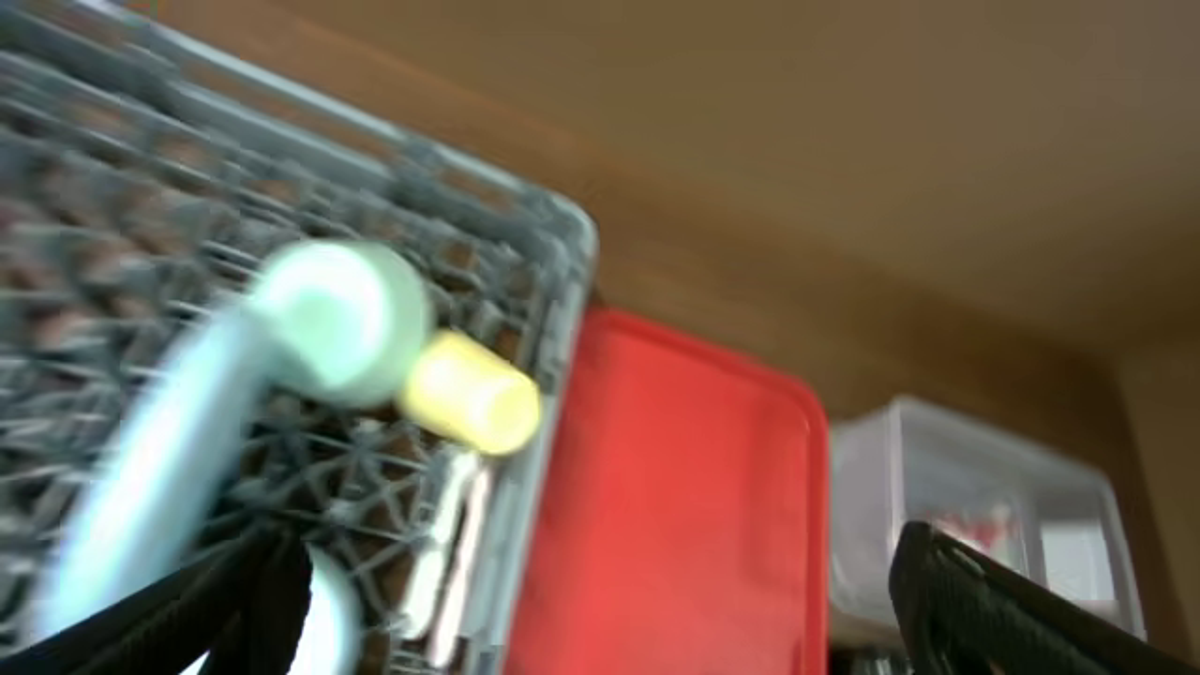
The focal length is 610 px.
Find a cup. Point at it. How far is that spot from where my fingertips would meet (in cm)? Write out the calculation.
Where the fingertips would meet: pixel (595, 555), depth ≈ 9.5 cm
Cup: pixel (473, 390), depth ≈ 39.0 cm
Ahead = object depth - fingertip depth = 39.0 - 9.5 = 29.5 cm
Right of the fingertips ≈ -8.1 cm
Down from the fingertips ≈ -0.1 cm
Straight-line distance = √(ahead² + right² + down²) = √(29.5² + (-8.1)² + (-0.1)²) = 30.6 cm
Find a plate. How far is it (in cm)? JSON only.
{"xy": [160, 450], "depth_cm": 23.4}
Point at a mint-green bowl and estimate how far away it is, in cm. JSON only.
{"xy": [338, 319], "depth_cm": 37.8}
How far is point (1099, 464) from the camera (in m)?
0.830
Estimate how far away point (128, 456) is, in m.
0.228
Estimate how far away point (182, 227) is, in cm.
45.1
